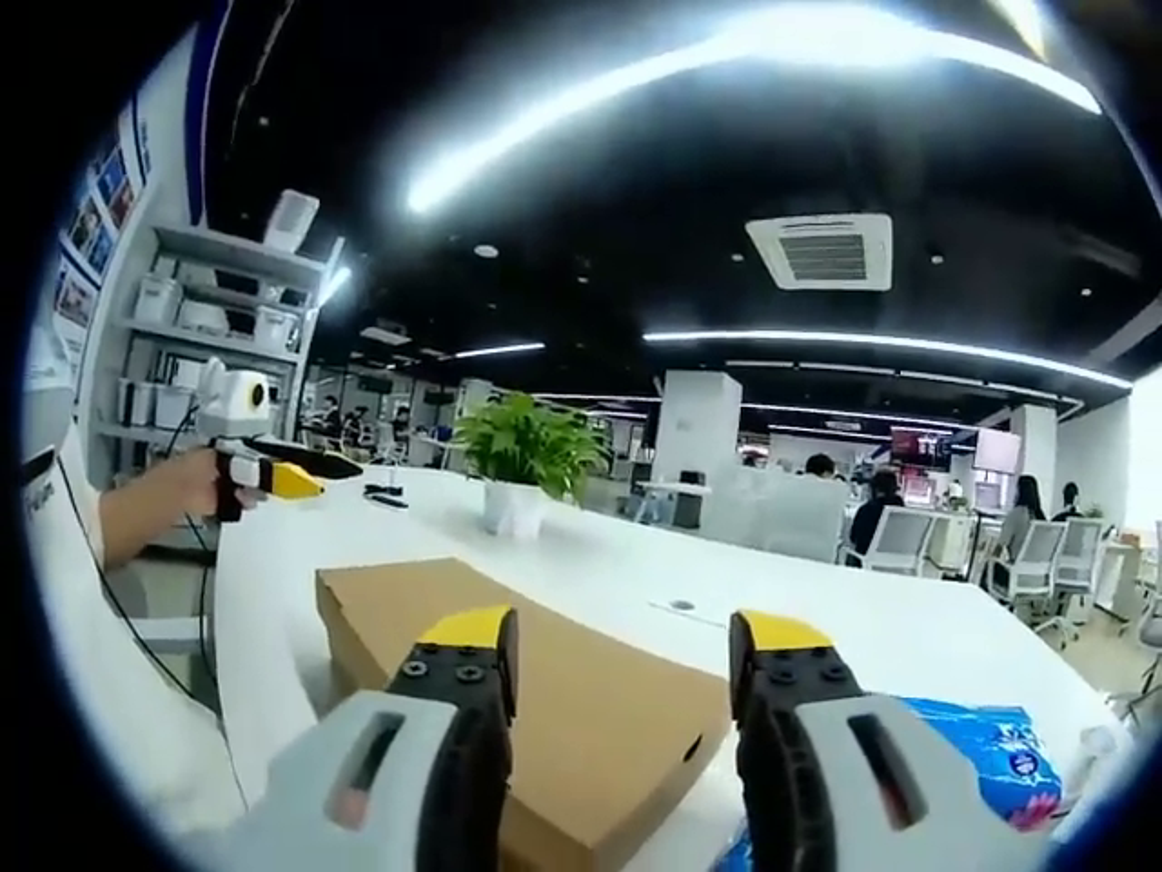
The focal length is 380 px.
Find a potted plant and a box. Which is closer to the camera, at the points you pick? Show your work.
Potted plant: at (531, 449), depth ~ 80.1 cm
Box: at (620, 727), depth ~ 14.5 cm
Compare the depths: 14.5 < 80.1
Closer: box
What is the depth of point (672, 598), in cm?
59.0
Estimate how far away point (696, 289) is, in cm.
329.4
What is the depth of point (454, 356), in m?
5.286
